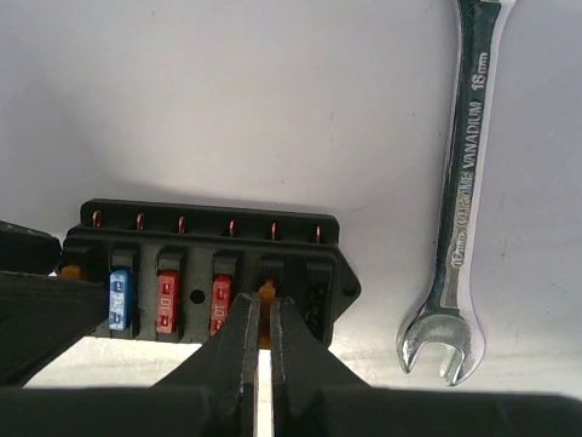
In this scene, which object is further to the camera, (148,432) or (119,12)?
(119,12)

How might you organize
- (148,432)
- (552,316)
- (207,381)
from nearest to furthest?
(148,432) < (207,381) < (552,316)

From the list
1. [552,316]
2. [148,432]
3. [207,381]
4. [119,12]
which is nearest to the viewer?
[148,432]

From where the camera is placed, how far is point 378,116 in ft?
0.571

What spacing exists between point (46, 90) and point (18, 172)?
0.107 feet

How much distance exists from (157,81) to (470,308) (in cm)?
14.4

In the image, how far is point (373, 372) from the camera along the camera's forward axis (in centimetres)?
19.2

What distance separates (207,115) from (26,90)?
6.6 cm

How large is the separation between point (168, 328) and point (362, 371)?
84 millimetres

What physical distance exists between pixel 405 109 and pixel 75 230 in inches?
4.81

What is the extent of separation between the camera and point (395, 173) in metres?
0.178

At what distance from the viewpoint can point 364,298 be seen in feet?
0.610

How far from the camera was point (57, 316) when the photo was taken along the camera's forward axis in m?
0.132

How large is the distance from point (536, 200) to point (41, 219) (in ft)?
0.614

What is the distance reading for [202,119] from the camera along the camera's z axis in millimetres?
173

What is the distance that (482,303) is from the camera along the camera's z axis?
18.7 centimetres

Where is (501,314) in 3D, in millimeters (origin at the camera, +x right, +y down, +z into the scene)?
(83, 38, 188)

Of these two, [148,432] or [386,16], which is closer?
[148,432]

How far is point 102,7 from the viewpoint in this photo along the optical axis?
6.53 inches

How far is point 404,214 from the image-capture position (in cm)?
18.0

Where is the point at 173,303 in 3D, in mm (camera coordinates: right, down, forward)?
(-38, 27, 150)

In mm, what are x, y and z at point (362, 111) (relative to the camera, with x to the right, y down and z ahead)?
(25, -38, 174)
